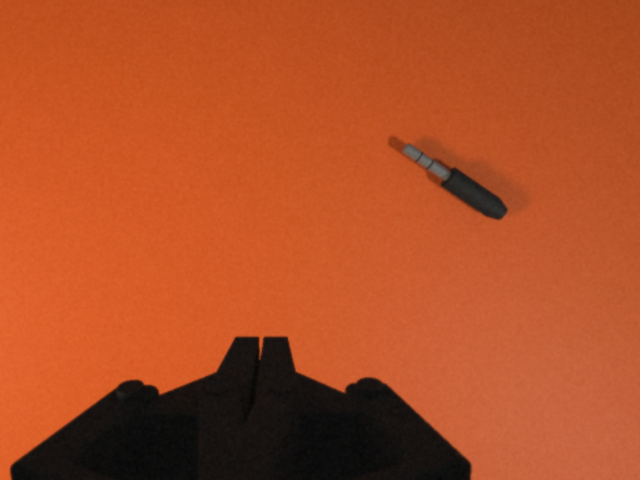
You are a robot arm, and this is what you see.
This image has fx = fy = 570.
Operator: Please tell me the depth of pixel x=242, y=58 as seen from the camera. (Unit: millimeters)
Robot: Its depth is about 295 mm.
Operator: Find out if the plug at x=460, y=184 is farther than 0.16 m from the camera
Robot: yep
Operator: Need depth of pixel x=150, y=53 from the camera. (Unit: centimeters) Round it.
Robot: It's 28 cm away.
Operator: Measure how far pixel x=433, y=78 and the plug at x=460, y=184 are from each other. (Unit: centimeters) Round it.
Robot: Approximately 6 cm.
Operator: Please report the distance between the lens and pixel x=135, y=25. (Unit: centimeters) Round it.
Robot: Roughly 28 cm.
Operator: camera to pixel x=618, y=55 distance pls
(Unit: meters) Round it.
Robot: 0.34 m.
